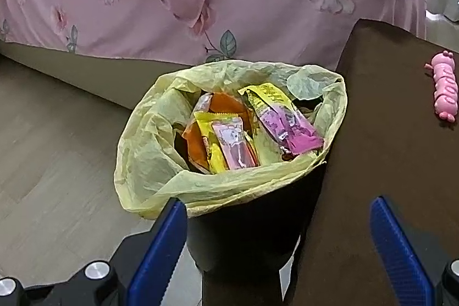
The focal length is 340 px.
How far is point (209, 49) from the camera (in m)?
0.768
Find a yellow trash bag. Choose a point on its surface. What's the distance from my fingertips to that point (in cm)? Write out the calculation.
Where the fingertips would meet: pixel (275, 209), depth ≈ 13.1 cm
Yellow trash bag: pixel (153, 173), depth ≈ 31.7 cm
Ahead = object depth - fingertip depth = 31.7 - 13.1 = 18.6 cm
Right of the fingertips ≈ -12.1 cm
Down from the fingertips ≈ 1.6 cm
Straight-line distance = sqrt(ahead^2 + right^2 + down^2) = sqrt(18.6^2 + (-12.1)^2 + 1.6^2) = 22.2 cm
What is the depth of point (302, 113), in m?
0.410
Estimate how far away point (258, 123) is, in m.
0.384
